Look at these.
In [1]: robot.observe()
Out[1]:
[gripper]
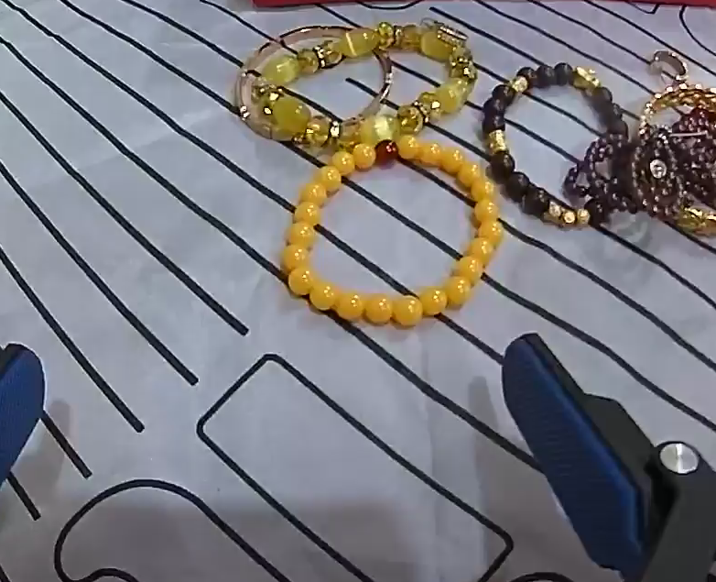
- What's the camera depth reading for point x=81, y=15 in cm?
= 21.5
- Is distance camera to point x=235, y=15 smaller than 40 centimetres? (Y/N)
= Y
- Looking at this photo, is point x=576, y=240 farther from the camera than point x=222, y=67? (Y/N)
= N
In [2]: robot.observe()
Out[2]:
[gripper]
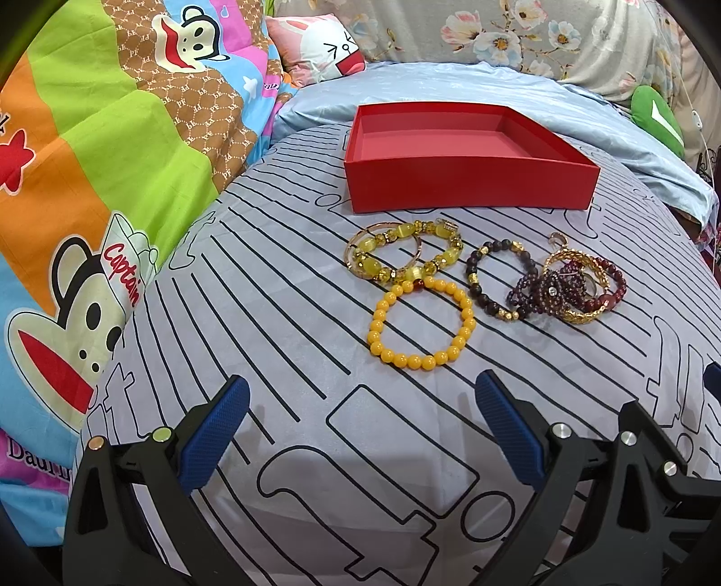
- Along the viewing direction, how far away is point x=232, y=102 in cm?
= 33.8
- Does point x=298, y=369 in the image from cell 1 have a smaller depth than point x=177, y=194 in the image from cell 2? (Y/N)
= Y
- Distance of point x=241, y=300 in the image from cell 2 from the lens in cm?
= 19.2
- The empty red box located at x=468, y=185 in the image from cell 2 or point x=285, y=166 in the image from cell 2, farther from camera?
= point x=285, y=166 in the image from cell 2
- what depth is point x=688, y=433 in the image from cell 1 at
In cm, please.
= 13.1
